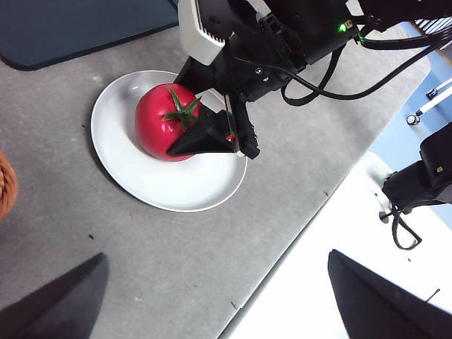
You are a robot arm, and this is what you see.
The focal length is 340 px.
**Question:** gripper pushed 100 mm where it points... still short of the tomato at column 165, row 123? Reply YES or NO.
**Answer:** YES

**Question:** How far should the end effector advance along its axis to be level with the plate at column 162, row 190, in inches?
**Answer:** 9.5 in

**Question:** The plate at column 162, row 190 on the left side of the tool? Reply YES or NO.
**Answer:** YES

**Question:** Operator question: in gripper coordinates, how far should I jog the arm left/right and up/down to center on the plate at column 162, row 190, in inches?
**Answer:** left 2.5 in, down 2.8 in

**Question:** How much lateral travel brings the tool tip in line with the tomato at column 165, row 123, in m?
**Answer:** left 0.057 m

